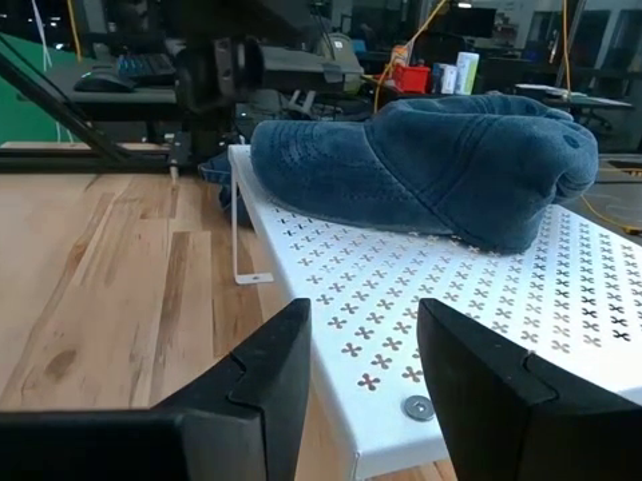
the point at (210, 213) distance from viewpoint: 1.9ft.
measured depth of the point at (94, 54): 10.8ft.
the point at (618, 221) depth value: 9.6ft.
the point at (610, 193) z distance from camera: 11.5ft.
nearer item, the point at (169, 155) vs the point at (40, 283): The point at (40, 283).
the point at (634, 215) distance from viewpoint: 10.1ft.
